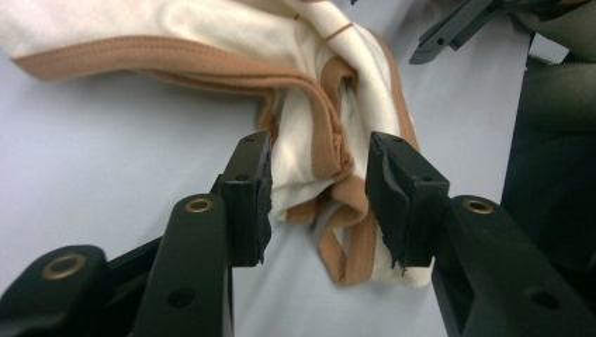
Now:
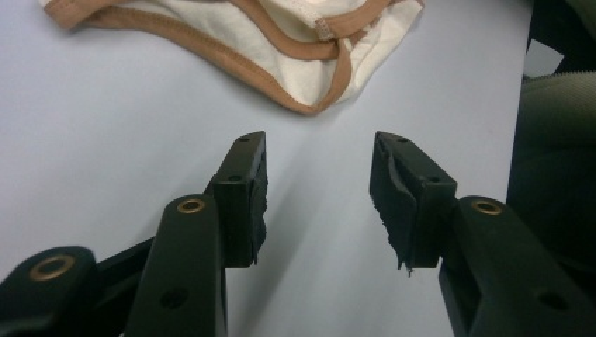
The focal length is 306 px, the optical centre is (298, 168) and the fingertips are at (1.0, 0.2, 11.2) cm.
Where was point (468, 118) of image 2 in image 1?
[469, 112]
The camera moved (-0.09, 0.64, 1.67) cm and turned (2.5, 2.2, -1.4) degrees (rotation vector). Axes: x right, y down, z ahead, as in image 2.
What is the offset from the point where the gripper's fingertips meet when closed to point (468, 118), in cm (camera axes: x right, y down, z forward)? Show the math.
In image 1: (469, 112)
Lens distortion: small
Without the rotation = (469, 112) rotated by (-2.5, -2.2, 1.4) degrees = (454, 131)
Shift in x = 454 − 468 = -14 px
Pixels from centre = 454 − 298 = 156 px
Depth = (focal length × move right − pixels from centre × move ahead) ÷ shift = (306 × (-0.09) − 156 × 1.67) ÷ (-14) = (-27.54 − 260.52) ÷ (-14) = -288.06 ÷ (-14) = 20.6 cm
Right of the camera ≈ 11.6 cm
Down from the camera ≈ -3.4 cm
Offset = (right, down, depth) − fingertips = (11.6, -3.4, 20.6) − (1.0, 0.2, 11.2) = (10.6, -3.6, 9.4) cm
Would closing now pinch that exact spot? no
